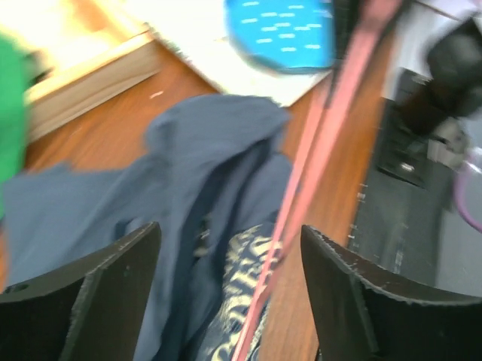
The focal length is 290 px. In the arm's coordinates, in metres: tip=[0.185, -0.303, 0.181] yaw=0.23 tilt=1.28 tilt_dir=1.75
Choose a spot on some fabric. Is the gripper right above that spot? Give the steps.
Fabric: pixel (287, 35)
Spot straight below the gripper: (214, 268)
Offset right in the image ≈ 0.095 m
Offset up in the image ≈ 0.340 m
Image right, in the arm's axes = (cos(yaw), sin(yaw)) = (cos(0.23), sin(0.23)) = (0.974, 0.228)
Image up, in the arm's axes = (-sin(yaw), cos(yaw)) = (-0.228, 0.974)
Move = offset right × image right + offset up × image up = 0.095 × (0.974, 0.228) + 0.340 × (-0.228, 0.974) = (0.015, 0.353) m
New position = tip + move = (0.185, -0.303) + (0.015, 0.353) = (0.200, 0.050) m
Length of the move = √(0.015² + 0.353²) = 0.353 m
Lined up (within 0.02 m)? 0.353 ≥ 0.02, so no
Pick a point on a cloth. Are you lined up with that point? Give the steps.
Cloth: pixel (213, 156)
Spot straight below the gripper: (214, 268)
Offset right in the image ≈ -0.007 m
Offset up in the image ≈ 0.102 m
Image right, in the arm's axes = (cos(yaw), sin(yaw)) = (cos(0.23), sin(0.23)) = (0.974, 0.228)
Image up, in the arm's axes = (-sin(yaw), cos(yaw)) = (-0.228, 0.974)
Move = offset right × image right + offset up × image up = -0.007 × (0.974, 0.228) + 0.102 × (-0.228, 0.974) = (-0.030, 0.098) m
New position = tip + move = (0.185, -0.303) + (-0.030, 0.098) = (0.155, -0.205) m
Length of the move = √((-0.030)² + 0.098²) = 0.102 m
Lined up (within 0.02 m)? 0.102 ≥ 0.02, so no
